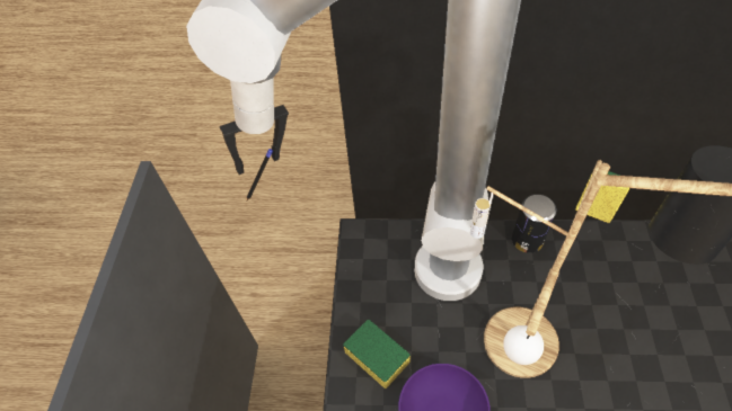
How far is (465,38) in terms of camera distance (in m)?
0.596

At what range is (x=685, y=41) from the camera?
1.092m

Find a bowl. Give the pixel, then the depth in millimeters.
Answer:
(444,409), 907 millimeters

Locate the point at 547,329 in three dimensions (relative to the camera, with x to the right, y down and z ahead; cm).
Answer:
(34.2, 23.3, 97.4)

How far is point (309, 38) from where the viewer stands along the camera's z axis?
9.309 ft

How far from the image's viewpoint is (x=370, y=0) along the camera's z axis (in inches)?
41.82

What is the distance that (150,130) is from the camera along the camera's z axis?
8.166ft

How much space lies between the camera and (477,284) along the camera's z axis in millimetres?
1034

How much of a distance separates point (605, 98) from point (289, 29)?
876 millimetres

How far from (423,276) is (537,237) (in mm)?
240

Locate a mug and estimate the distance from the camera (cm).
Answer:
(706, 214), 55.0 cm

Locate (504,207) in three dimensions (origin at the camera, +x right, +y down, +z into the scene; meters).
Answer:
(0.417, 0.008, 1.575)

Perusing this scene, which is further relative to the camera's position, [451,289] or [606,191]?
[451,289]

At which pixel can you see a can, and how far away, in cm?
(529, 226), 102.0 cm

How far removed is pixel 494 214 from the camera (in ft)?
5.264

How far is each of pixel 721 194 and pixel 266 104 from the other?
0.566 meters

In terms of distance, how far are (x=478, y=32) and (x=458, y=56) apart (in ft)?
0.144

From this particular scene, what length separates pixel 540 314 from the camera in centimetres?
71.1
